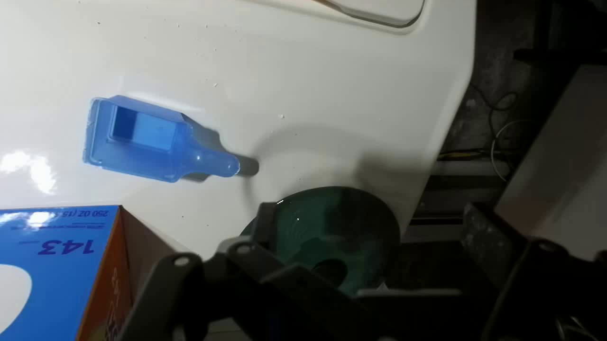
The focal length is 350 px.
[INFO] the blue scoop aperture needed: 0.07 meters.
[INFO] the blue scoop z distance from camera: 0.33 meters.
